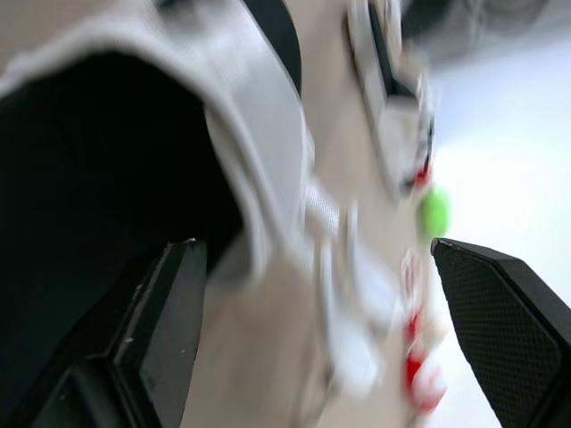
The z-distance from the camera to the point at 532,390 is 0.062m.
Measured point to point, the point at 525,322 and the point at 400,184 are 0.449m apart.
From the lens, the point at 537,294 is about 0.066m away.
